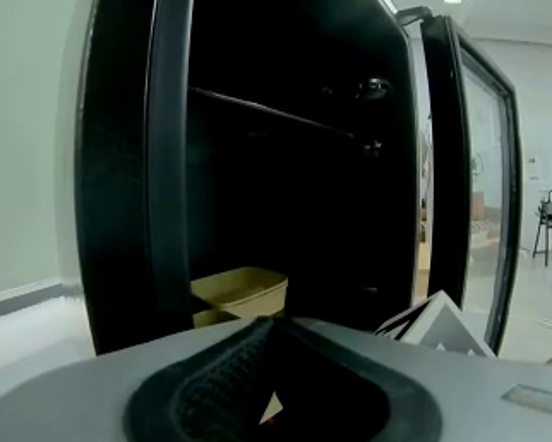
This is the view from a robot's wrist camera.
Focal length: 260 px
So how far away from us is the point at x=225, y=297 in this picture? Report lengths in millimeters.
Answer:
474
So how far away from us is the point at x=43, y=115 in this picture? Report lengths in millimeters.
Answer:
643
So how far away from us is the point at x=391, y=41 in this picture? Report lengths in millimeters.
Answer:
278
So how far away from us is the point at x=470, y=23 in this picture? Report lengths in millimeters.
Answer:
2261
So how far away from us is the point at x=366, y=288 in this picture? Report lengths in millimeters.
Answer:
386
